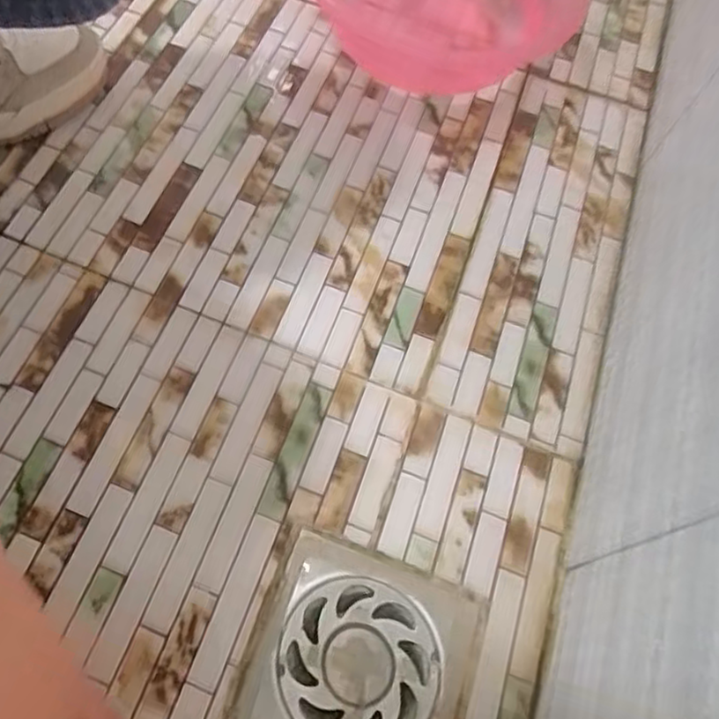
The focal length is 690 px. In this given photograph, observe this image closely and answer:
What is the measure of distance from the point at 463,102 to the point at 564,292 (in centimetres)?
16.7

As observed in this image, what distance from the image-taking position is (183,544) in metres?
0.363

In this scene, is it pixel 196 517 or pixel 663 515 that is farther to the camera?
pixel 196 517

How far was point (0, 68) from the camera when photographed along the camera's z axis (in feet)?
1.325

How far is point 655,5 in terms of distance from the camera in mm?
604

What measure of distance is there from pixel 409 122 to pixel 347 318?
177 millimetres

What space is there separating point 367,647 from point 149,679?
0.107m

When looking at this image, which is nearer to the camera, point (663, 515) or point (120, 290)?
point (663, 515)

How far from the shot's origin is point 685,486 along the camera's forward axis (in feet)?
0.973

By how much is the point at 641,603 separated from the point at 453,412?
145 mm

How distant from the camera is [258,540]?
370 mm

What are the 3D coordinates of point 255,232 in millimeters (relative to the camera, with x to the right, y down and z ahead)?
(-70, -85, 446)

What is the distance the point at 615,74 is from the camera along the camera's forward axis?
559mm

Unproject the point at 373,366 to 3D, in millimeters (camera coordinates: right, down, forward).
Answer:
(6, 3, 421)

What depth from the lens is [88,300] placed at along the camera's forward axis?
409 mm

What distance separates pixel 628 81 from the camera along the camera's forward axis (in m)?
0.560

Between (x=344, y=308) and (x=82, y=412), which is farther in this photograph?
(x=344, y=308)

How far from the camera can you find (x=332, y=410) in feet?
1.334

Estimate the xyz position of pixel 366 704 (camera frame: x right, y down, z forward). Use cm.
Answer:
(0.1, 16.4, 35.0)

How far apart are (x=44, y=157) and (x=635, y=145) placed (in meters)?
0.430

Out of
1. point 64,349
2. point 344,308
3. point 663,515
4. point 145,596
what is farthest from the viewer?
point 344,308

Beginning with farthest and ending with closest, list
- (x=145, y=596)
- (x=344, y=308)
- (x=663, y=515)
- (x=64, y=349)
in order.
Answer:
(x=344, y=308)
(x=64, y=349)
(x=145, y=596)
(x=663, y=515)

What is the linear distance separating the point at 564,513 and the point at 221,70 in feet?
1.270
